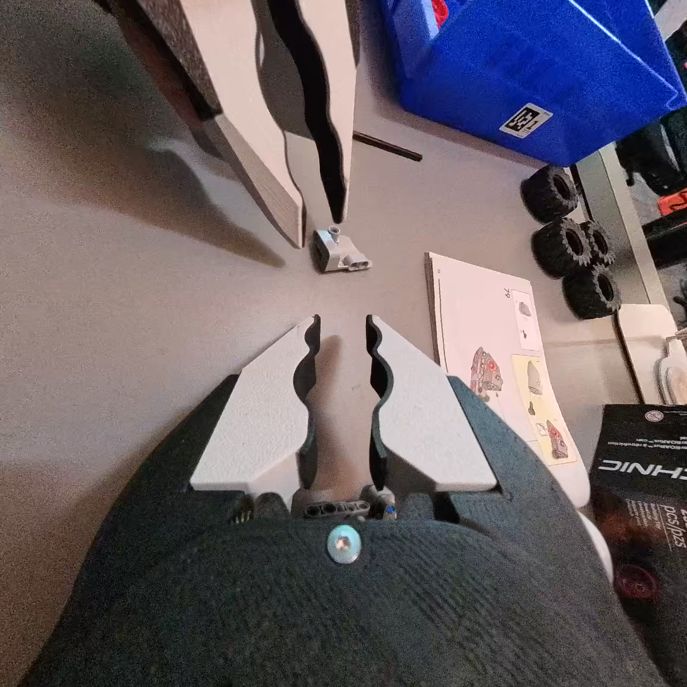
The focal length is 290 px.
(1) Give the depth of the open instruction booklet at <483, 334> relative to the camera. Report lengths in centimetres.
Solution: It's roughly 22.7 cm from the lens.
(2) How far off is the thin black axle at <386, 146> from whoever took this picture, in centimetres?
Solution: I'd estimate 22.6 cm.
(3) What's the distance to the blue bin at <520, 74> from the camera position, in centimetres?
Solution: Roughly 22.8 cm.
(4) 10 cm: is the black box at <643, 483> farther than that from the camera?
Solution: yes
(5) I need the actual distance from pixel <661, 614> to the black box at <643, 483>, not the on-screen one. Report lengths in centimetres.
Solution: 8.8 cm
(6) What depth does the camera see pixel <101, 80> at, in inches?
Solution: It's roughly 5.7 in from the lens.
